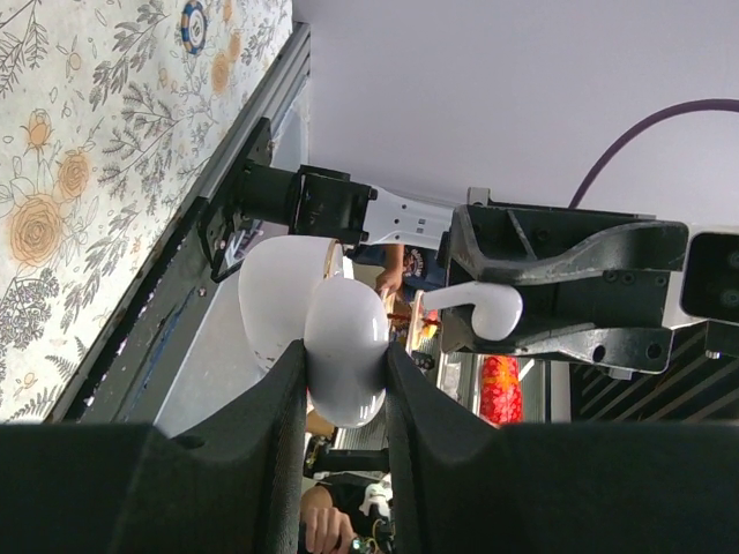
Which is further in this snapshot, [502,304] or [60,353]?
[60,353]

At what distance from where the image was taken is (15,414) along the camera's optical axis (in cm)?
28.6

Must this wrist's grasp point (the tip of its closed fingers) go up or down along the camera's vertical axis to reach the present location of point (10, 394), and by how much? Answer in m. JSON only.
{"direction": "down", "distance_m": 0.048}

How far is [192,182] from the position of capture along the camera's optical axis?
0.462 metres

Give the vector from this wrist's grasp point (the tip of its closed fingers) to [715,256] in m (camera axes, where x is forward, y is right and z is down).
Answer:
(0.086, 0.168, -0.030)

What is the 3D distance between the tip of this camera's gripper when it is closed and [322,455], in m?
1.138

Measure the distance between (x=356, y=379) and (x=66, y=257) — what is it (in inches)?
10.18

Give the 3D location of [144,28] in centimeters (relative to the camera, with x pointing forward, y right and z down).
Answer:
(33.5, -15.4, -17.0)

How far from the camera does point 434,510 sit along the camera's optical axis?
0.191 ft

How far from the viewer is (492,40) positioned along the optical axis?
2.316ft

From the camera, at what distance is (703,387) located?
2887 mm

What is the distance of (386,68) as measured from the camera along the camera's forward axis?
76.9 centimetres

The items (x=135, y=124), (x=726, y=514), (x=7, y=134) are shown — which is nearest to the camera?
(x=726, y=514)

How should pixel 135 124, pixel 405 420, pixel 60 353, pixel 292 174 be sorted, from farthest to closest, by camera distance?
pixel 292 174
pixel 135 124
pixel 60 353
pixel 405 420

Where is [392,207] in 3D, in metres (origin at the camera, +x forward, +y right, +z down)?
(0.547, 0.024, -0.076)

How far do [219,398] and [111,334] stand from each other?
13.07 inches

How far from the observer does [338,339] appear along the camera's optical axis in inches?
4.98

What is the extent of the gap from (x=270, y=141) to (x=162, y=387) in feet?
1.105

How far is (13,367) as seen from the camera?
27.7 cm

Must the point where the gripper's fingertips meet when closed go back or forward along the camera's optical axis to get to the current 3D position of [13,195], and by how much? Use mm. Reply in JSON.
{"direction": "forward", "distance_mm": 102}

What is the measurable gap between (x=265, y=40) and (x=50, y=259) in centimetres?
38.7

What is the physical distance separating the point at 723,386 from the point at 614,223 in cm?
320.6

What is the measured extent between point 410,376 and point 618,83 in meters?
0.764

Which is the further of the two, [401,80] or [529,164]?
[529,164]

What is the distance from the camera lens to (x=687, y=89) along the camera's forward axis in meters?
0.707

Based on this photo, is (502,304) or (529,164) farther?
(529,164)

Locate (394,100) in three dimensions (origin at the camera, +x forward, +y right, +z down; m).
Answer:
(0.810, 0.040, -0.286)
